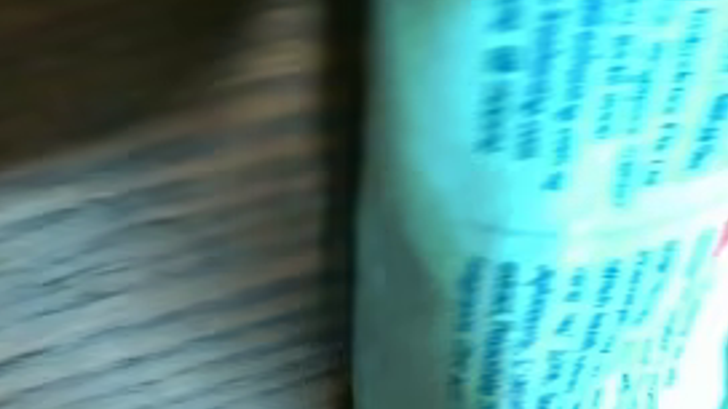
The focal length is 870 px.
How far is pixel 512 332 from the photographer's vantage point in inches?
3.73

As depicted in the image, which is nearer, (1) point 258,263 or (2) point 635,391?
(1) point 258,263

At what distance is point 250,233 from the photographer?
0.085 meters

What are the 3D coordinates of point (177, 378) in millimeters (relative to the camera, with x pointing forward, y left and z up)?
(91, 20, -19)

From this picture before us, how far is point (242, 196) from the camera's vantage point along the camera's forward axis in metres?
0.082

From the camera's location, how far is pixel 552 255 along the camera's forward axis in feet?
0.297

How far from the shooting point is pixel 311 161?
0.083 metres

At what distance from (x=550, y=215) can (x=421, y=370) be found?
2.3cm

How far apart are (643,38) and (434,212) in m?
0.023

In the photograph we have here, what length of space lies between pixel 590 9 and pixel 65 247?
5.0cm

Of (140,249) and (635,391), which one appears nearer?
(140,249)

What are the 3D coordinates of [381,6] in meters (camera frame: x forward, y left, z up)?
(0.075, -0.001, 0.017)

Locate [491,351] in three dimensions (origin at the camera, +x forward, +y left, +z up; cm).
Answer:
(9.6, -1.3, -1.6)

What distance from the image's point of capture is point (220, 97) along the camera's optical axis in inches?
2.95

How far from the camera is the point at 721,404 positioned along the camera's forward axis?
124mm

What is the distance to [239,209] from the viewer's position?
82 millimetres

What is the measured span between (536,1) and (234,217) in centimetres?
3.3

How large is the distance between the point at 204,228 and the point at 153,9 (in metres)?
0.023

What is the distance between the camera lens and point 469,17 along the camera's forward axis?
0.073 m

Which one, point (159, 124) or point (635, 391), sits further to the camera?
point (635, 391)
